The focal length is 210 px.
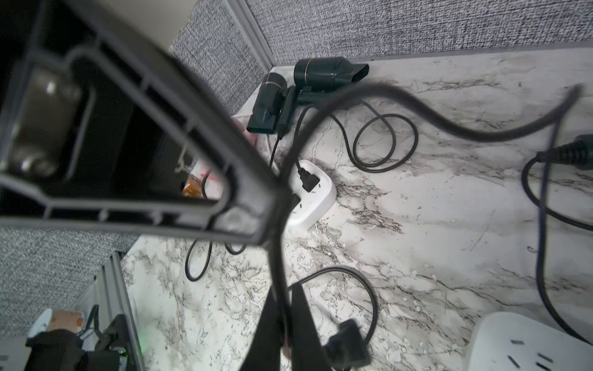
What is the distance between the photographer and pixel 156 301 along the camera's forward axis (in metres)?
0.417

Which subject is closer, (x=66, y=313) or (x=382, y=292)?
(x=382, y=292)

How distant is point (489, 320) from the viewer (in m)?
0.176

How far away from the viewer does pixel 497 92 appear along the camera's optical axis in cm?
30.2

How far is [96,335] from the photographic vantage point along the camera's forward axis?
437 millimetres

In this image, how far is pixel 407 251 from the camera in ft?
0.841

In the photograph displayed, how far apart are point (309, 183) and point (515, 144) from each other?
0.871ft

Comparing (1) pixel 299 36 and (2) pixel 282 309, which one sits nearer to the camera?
(2) pixel 282 309

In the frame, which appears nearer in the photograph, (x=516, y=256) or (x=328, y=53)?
(x=516, y=256)

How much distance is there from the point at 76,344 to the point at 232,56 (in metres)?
0.746

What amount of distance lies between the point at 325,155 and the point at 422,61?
0.255 meters

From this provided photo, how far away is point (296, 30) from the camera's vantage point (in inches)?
23.75

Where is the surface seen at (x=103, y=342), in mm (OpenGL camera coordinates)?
(-364, -298, -407)

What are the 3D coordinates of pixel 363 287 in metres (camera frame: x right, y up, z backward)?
(0.094, -0.126, -0.259)

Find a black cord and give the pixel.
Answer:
(434,116)

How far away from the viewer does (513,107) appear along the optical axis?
0.924 ft

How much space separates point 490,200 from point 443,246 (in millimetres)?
74

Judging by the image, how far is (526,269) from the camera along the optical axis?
202mm
